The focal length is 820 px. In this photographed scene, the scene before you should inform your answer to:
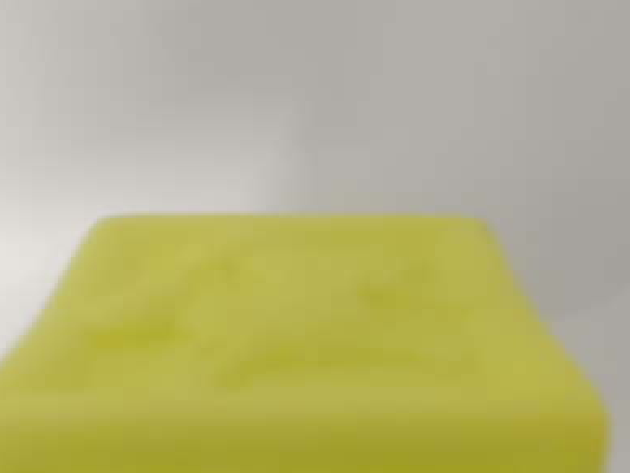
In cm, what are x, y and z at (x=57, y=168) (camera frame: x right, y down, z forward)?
(-4.7, -1.2, 14.9)

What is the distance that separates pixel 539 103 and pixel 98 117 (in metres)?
0.08

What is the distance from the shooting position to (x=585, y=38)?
143 mm

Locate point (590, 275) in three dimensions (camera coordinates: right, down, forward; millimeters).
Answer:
(52, 7, 158)

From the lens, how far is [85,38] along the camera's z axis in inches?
5.57

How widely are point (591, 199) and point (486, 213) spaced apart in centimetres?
1.9

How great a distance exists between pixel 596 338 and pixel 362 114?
6.4 cm

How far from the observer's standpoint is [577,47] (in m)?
0.14

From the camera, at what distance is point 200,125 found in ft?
0.48

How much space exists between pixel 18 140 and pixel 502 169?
0.09m

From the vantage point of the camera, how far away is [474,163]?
0.15 metres

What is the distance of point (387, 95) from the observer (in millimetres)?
146

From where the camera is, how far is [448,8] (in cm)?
14.1

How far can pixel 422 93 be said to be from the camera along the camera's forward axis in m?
0.15

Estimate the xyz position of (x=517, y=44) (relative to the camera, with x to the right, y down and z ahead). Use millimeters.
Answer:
(35, -33, 143)

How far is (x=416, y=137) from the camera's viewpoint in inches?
5.84

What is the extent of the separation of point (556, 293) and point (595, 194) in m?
0.02
